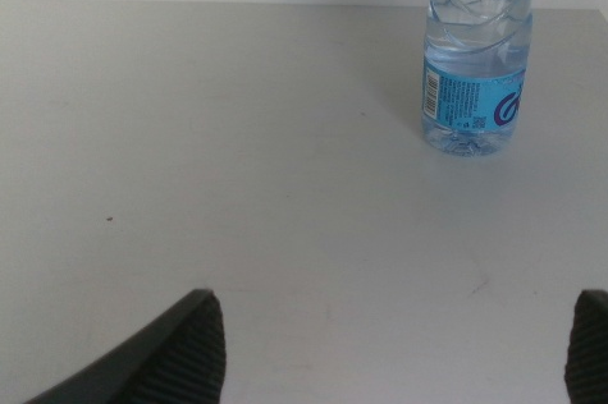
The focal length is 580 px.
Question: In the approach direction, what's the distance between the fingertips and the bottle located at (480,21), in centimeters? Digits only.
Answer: 24

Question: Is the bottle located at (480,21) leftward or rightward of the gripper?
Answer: right

